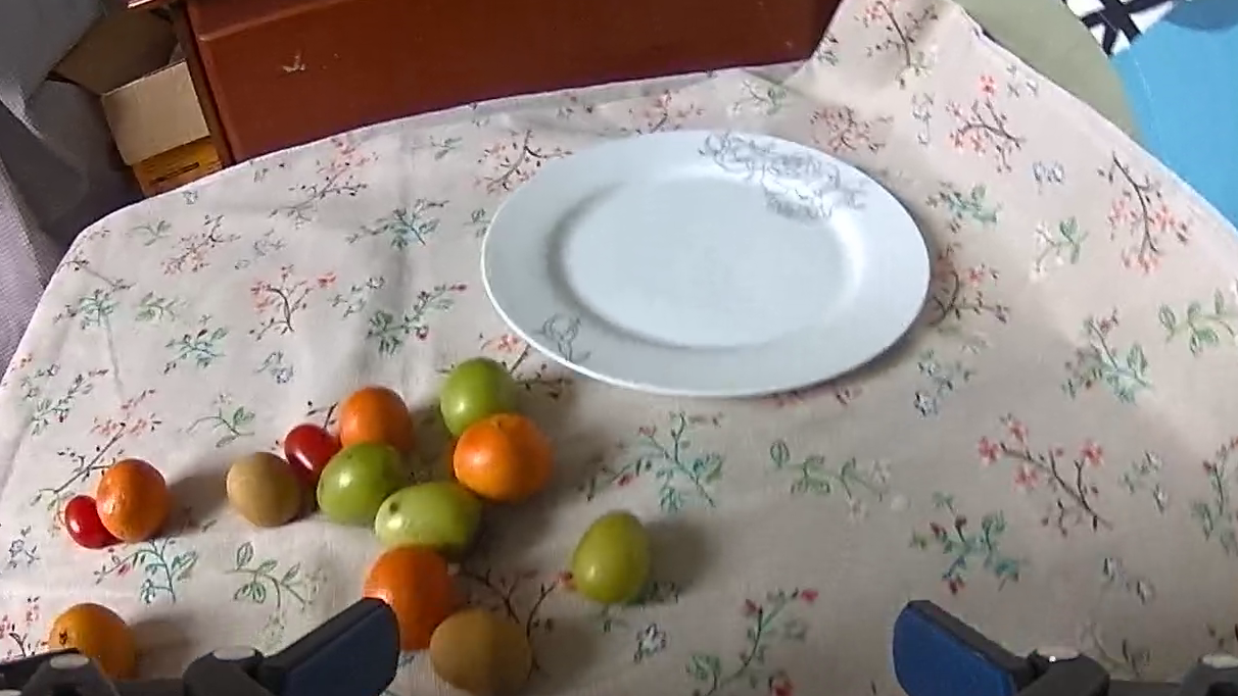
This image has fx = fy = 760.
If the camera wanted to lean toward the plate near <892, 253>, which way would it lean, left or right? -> Right.
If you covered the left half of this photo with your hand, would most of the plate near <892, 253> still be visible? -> Yes.
